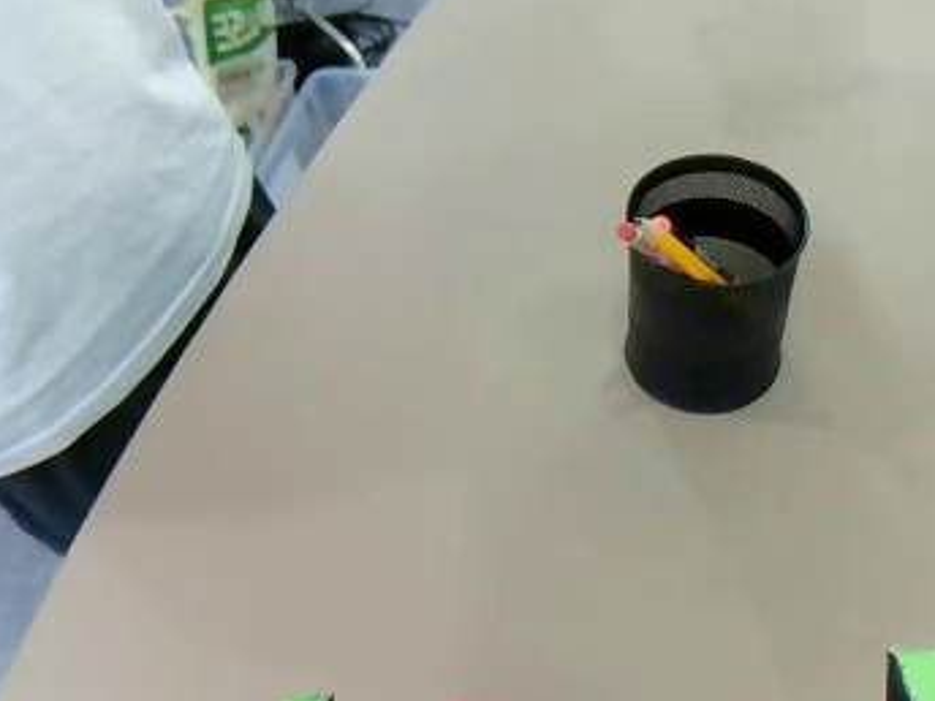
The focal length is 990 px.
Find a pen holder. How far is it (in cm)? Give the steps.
Pixel: (702, 338)
Edges: (716, 156), (716, 411)
Span in the image = 411 - 156 = 255 px
Actual span ~ 12.6 cm
Depth = focal length * actual span / span in the image = 990 * 12.6 / 255 = 48.9 cm
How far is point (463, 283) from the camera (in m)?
0.547
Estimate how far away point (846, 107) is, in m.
0.624
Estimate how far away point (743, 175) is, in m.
0.457
